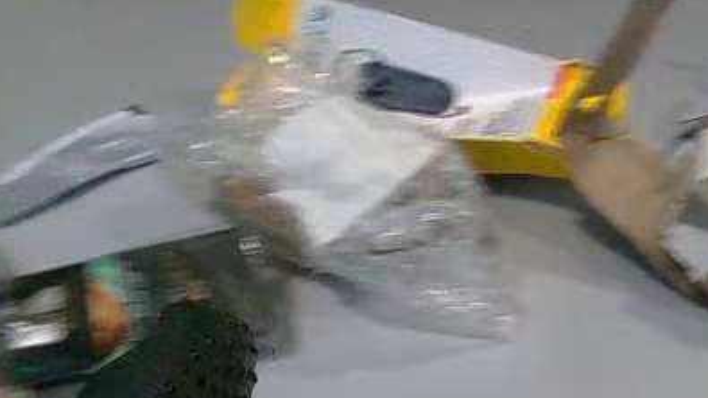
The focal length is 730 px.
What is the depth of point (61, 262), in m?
0.31
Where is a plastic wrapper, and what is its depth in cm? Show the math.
Location: (359, 194)
Endpoints: (240, 106), (514, 314)
Size in the image = sqrt((514 - 240)**2 + (314 - 106)**2) = 344 px
Real size ~ 13.3 cm
Depth = focal length * real size / size in the image = 730 * 13.3 / 344 = 28.2 cm
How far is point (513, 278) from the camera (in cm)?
30.0
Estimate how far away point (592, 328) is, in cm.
27.4
